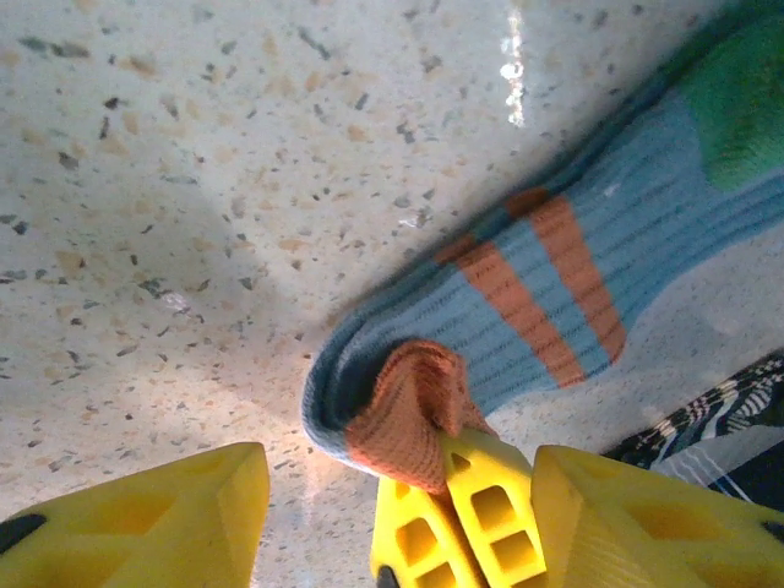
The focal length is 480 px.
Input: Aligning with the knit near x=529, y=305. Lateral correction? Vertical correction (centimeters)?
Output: Move 3.6 centimeters right and 1.0 centimeters up to align with the knit near x=529, y=305.
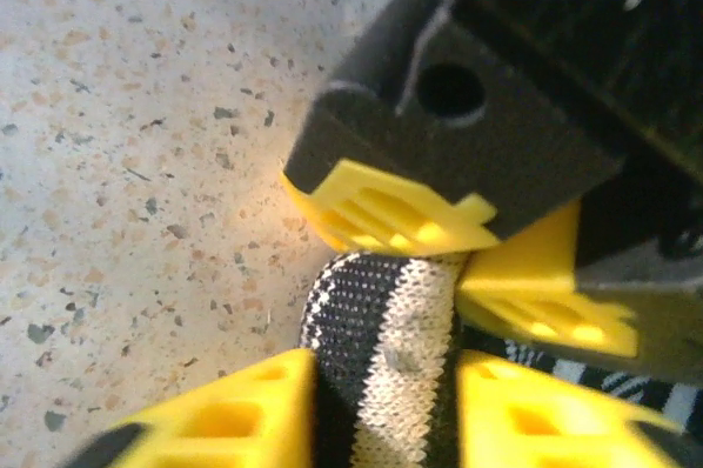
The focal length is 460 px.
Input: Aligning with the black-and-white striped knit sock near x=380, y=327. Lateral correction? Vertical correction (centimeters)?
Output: Move 0.1 centimeters left and 1.8 centimeters up to align with the black-and-white striped knit sock near x=380, y=327.
